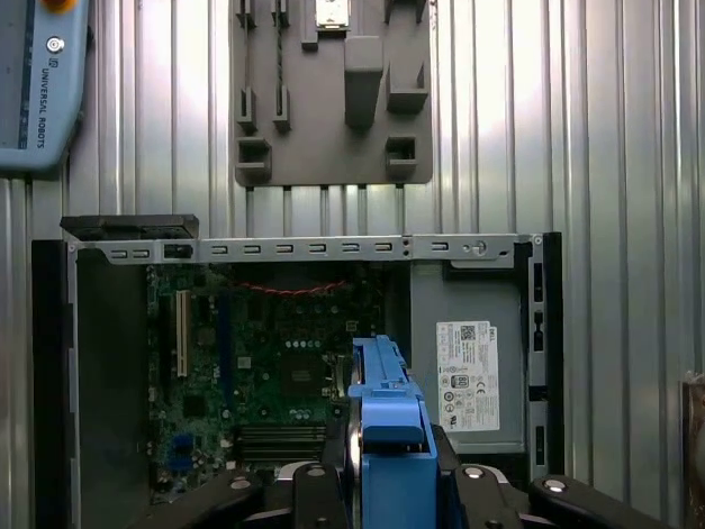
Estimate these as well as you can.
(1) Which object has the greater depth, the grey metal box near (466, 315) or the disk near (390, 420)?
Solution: the grey metal box
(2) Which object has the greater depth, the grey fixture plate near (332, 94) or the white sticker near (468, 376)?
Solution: the grey fixture plate
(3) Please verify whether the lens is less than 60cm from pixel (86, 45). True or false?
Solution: true
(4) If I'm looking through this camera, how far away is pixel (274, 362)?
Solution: around 0.451m
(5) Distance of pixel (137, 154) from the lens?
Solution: around 0.472m
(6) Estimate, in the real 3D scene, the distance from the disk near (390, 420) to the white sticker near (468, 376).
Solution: around 0.202m
